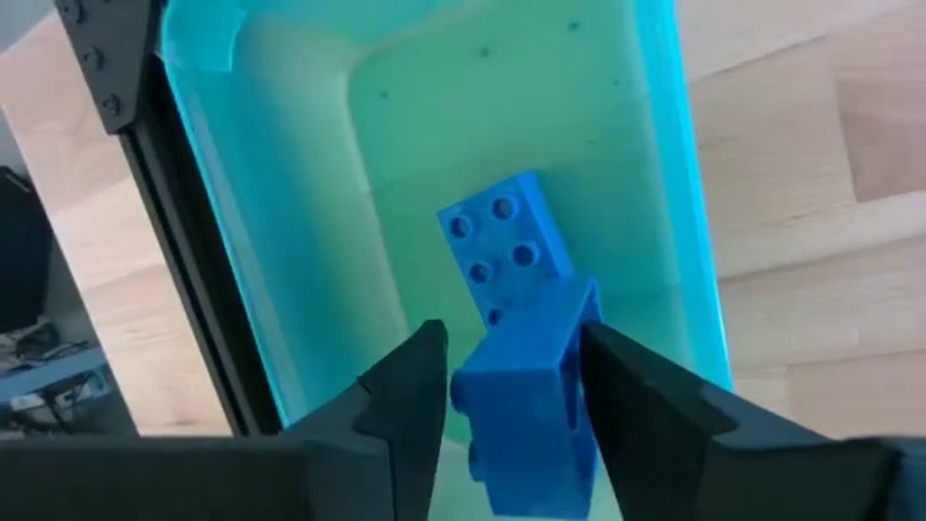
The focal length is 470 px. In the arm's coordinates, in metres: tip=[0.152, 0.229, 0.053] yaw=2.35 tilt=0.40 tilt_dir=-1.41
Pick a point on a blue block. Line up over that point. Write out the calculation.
Blue block: at (527, 391)
Going straight down, the gripper lands at: (510, 347)
Gap right in the picture ≈ 0.009 m
Gap up in the picture ≈ -0.001 m
Picture right, in the arm's axes = (cos(yaw), sin(yaw)) = (cos(2.35), sin(2.35)) = (-0.703, 0.711)
Picture up, in the arm's axes = (-sin(yaw), cos(yaw)) = (-0.711, -0.703)
Move = gap right × picture right + gap up × picture up = 0.009 × (-0.703, 0.711) + (-0.001) × (-0.711, -0.703) = (-0.006, 0.007) m
New position = tip + move = (0.152, 0.229) + (-0.006, 0.007) = (0.146, 0.236) m
Distance to move = √((-0.006)² + 0.007²) = 0.009 m
Lined up before moving (within 0.02 m)? 0.009 < 0.02, so yes
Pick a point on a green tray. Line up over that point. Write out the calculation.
Green tray: at (317, 188)
Going straight down, the gripper lands at: (510, 347)
Gap right in the picture ≈ -0.095 m
Gap up in the picture ≈ 0.042 m
Picture right, in the arm's axes = (cos(yaw), sin(yaw)) = (cos(2.35), sin(2.35)) = (-0.703, 0.711)
Picture up, in the arm's axes = (-sin(yaw), cos(yaw)) = (-0.711, -0.703)
Move = gap right × picture right + gap up × picture up = -0.095 × (-0.703, 0.711) + 0.042 × (-0.711, -0.703) = (0.037, -0.097) m
New position = tip + move = (0.152, 0.229) + (0.037, -0.097) = (0.189, 0.132) m
Distance to move = √(0.037² + (-0.097)²) = 0.104 m
Lined up before moving (within 0.02 m)? 0.104 ≥ 0.02, so no
